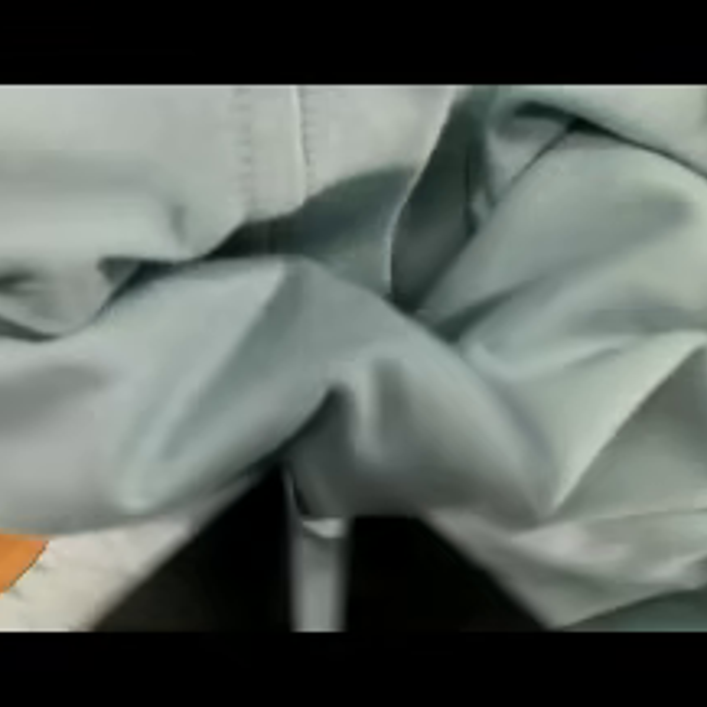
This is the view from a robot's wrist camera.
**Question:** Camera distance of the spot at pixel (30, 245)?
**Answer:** 13.0 cm

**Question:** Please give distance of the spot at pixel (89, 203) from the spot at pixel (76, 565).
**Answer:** 9.0 cm

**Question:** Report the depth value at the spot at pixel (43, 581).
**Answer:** 17.7 cm

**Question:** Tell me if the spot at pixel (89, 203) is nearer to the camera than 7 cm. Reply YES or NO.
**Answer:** NO

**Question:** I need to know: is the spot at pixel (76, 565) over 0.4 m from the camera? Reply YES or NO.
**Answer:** NO

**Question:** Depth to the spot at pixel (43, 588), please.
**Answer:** 17.8 cm

